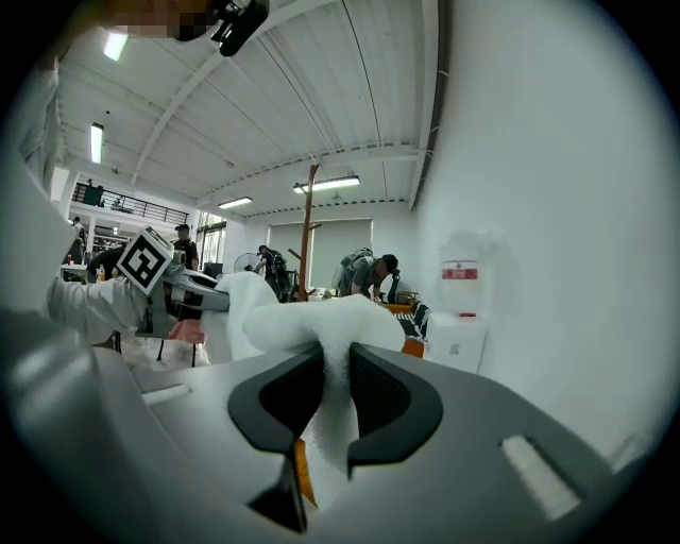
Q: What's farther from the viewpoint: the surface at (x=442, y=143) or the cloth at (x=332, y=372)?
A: the surface at (x=442, y=143)
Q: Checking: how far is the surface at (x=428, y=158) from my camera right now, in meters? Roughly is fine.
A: 1.85 m
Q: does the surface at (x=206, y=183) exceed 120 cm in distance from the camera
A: yes
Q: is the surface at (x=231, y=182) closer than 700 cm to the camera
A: yes
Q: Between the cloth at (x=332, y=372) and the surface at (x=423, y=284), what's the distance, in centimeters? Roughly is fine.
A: 276 cm
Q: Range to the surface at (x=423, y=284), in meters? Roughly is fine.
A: 2.48 m
